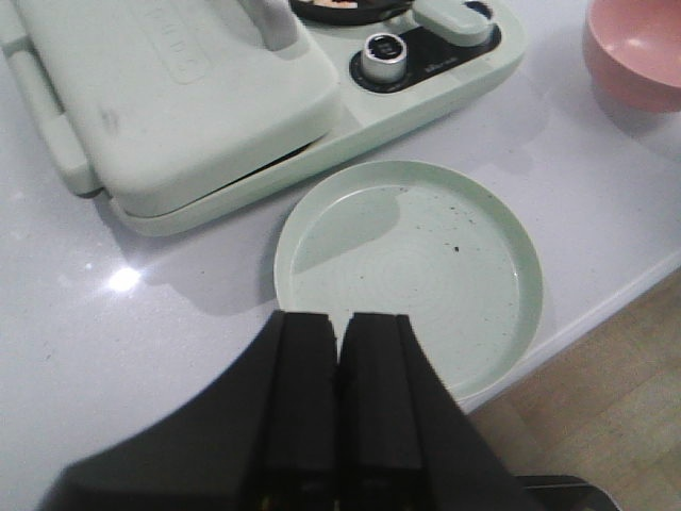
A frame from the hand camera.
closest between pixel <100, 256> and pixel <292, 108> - pixel <292, 108>
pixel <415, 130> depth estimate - 44.7 centimetres
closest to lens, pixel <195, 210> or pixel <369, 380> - pixel <369, 380>
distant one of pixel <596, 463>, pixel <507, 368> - pixel <596, 463>
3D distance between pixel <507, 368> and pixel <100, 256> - 29.2 centimetres
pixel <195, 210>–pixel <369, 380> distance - 27.2 centimetres
